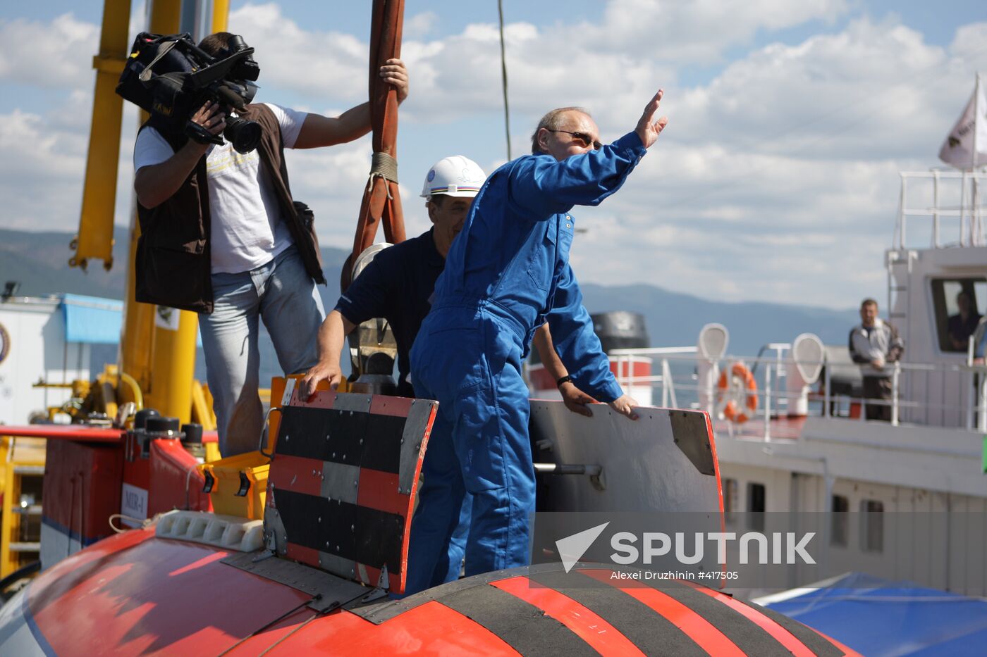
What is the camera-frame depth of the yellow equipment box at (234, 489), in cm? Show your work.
Edges: (200, 468), (269, 468)
Real size across the line of sight ≈ 27.0 cm
Apparent size = 269 - 200 = 69 px
Focal length ≈ 1020 px
Depth = focal length * real size / apparent size = 1020 * 27.0 / 69 = 399.1 cm
